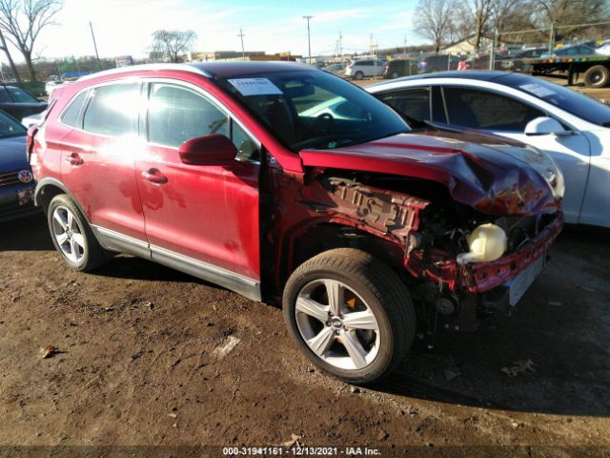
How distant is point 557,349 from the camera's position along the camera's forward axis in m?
3.07

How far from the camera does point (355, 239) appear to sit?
2.77m

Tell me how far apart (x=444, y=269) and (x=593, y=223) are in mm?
2714

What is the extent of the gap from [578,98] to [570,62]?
56.0 feet

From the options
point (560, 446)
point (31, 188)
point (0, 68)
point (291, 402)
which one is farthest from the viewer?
point (0, 68)

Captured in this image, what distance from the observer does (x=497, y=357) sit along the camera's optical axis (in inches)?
119

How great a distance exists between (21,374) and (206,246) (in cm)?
147

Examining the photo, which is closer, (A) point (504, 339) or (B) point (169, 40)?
(A) point (504, 339)

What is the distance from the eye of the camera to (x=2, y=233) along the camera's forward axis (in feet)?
20.2

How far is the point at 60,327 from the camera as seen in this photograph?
3.67 meters

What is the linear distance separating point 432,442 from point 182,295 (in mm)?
2441

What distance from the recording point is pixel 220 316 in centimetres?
370

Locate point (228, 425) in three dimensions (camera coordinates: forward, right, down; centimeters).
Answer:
(258, -42, 107)

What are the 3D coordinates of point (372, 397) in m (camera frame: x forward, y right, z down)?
(2.74, 0.39, 0.98)

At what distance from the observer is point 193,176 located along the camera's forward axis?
125 inches

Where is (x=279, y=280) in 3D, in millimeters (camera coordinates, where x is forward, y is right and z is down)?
(3062, -164, 332)

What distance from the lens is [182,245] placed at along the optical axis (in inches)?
137

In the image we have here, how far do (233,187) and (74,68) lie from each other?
51.0 metres

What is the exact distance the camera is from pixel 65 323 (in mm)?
3729

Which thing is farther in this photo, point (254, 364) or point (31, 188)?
point (31, 188)

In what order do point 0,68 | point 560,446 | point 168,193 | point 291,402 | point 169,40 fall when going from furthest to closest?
1. point 169,40
2. point 0,68
3. point 168,193
4. point 291,402
5. point 560,446

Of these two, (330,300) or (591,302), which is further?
(591,302)

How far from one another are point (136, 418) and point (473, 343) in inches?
85.6
